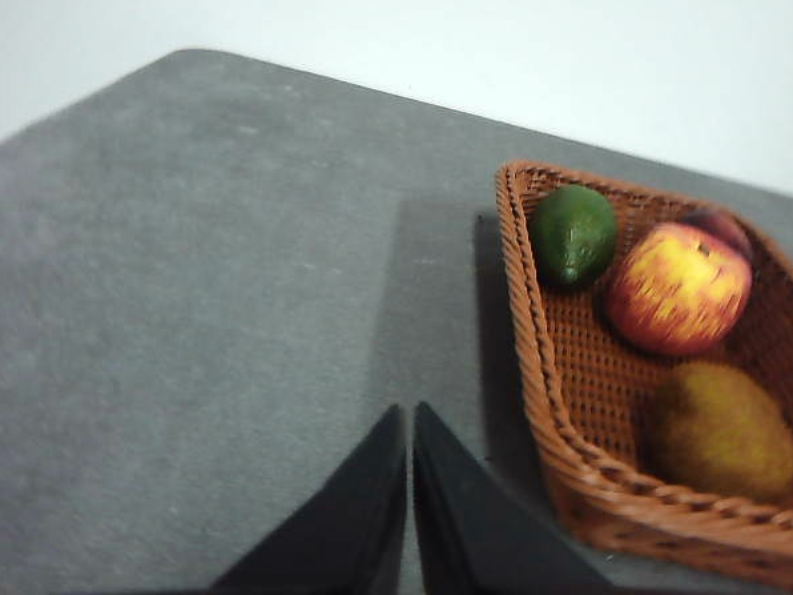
Someone wants to drag the yellow-brown fruit to the brown wicker basket at x=534, y=317. Do they drag it right or left in the picture?
left

Getting the red-yellow apple to the brown wicker basket at x=534, y=317 means moving it which way on screen, right or left?
left

The yellow-brown fruit remains still. In the picture, must the red-yellow apple travel down or up to get to it?
down

